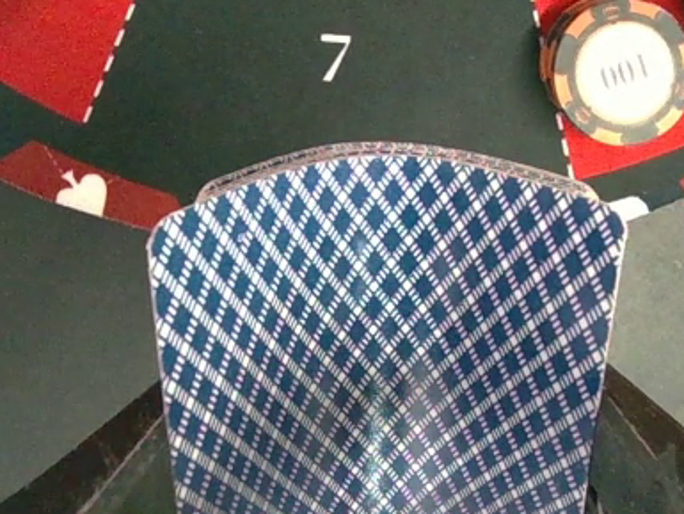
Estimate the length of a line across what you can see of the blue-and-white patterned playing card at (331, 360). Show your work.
Physical size ≈ 4.9 cm
Endpoints: (160, 360), (604, 360)
Size in the image = 604 - 160 = 444 px
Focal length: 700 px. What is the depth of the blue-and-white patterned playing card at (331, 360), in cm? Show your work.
Depth = focal length · physical size / size in the image = 700 · 4.9 / 444 = 7.7 cm
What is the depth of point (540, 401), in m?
0.08
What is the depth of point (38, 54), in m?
0.19
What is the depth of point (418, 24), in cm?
19.8
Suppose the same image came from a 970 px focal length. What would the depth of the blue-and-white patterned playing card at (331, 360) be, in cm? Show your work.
Depth = focal length · physical size / size in the image = 970 · 4.9 / 444 = 10.7 cm
